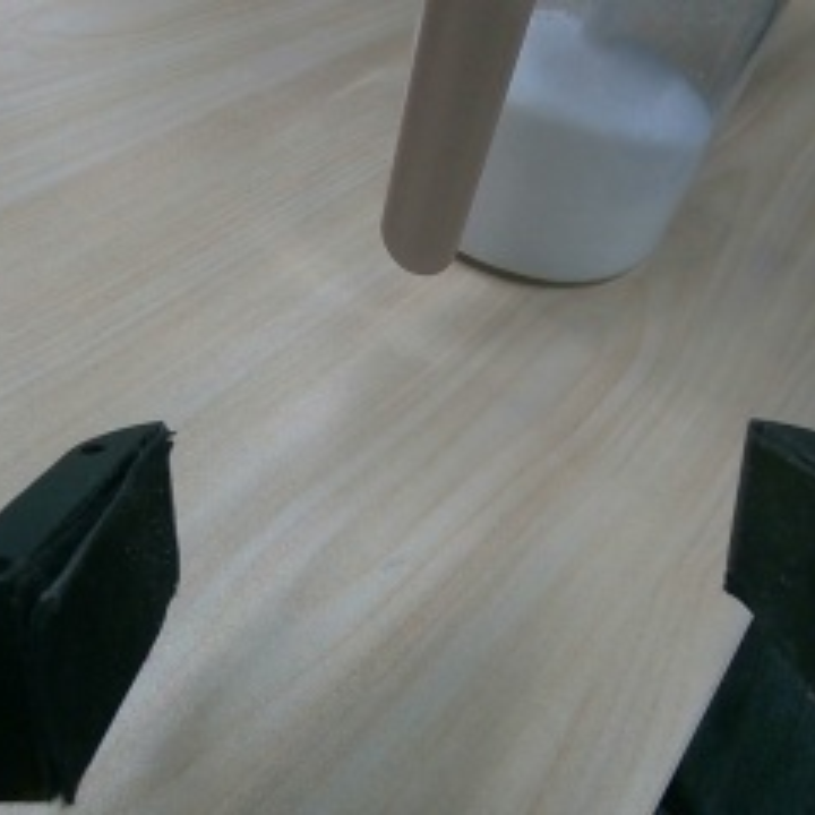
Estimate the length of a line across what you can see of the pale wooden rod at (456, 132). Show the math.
Real size: about 1.6 cm
Edge pixels: (404, 116), (488, 142)
Apparent size = sqrt((488 - 404)^2 + (142 - 116)^2) = 88 px
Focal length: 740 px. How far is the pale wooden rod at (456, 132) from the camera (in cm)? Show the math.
Distance = focal length * real size / apparent size = 740 * 1.6 / 88 = 13.5 cm
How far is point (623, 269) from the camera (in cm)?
19.7
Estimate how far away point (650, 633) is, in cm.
13.7
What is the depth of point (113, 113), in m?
0.212
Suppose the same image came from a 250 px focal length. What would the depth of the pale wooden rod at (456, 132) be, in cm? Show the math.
Distance = focal length * real size / apparent size = 250 * 1.6 / 88 = 4.5 cm
